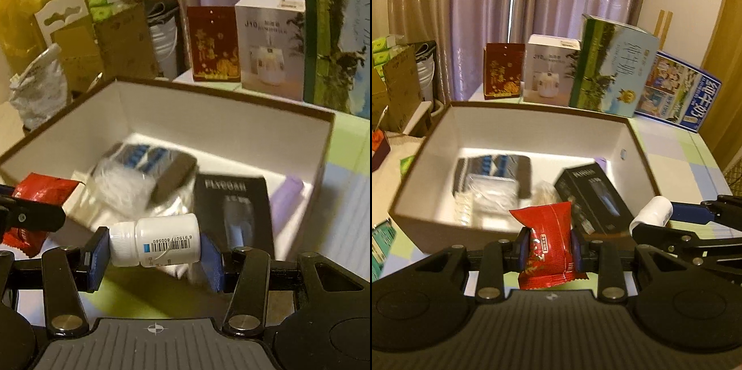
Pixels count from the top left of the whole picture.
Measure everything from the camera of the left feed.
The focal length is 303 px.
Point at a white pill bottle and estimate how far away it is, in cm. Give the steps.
Position in the image: (156, 245)
Endpoints: (152, 217), (157, 266)
Apparent size = sqrt((157 - 152)^2 + (266 - 217)^2) = 49 px
Physical size ≈ 2.3 cm
Distance = focal length * physical size / apparent size = 303 * 2.3 / 49 = 14.2 cm
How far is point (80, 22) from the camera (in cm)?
125.2
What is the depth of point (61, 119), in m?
0.412
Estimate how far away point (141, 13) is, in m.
1.231
